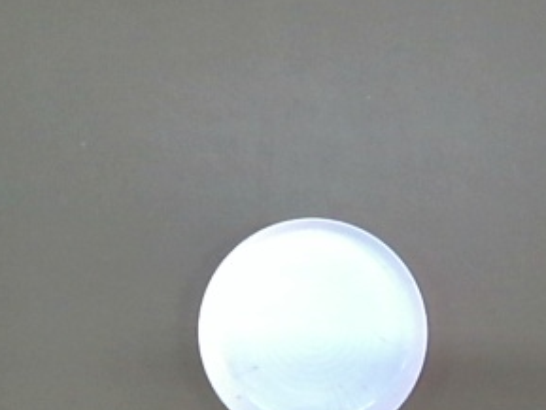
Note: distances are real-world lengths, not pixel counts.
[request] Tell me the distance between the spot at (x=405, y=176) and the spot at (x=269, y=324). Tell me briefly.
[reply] Estimated: 165 mm.
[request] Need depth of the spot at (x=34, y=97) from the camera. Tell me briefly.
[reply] Looks like 635 mm.
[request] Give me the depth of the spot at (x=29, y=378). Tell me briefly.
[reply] Around 628 mm.
